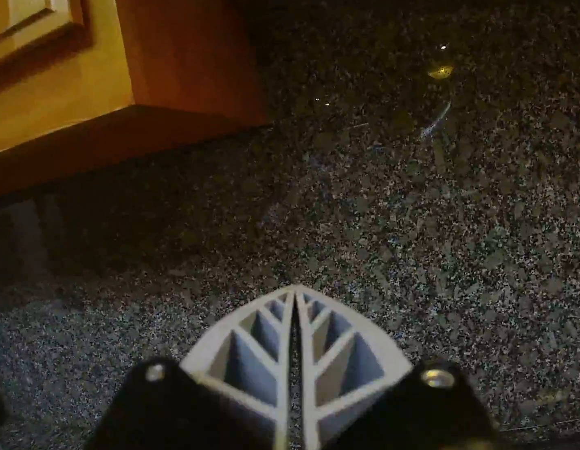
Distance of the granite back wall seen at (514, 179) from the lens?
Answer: Depth: 0.439 meters.
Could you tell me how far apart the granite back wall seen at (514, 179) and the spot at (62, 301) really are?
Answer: About 0.719 meters apart.
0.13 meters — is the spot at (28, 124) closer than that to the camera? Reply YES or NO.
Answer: NO
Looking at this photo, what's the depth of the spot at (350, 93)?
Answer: It's about 0.469 meters away.
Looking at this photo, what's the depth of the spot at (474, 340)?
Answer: Depth: 0.488 meters.
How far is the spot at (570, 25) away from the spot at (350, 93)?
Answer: That's roughly 0.265 meters.
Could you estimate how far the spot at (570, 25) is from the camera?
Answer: 0.385 meters or so.
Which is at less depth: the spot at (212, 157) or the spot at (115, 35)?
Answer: The spot at (115, 35), I think.
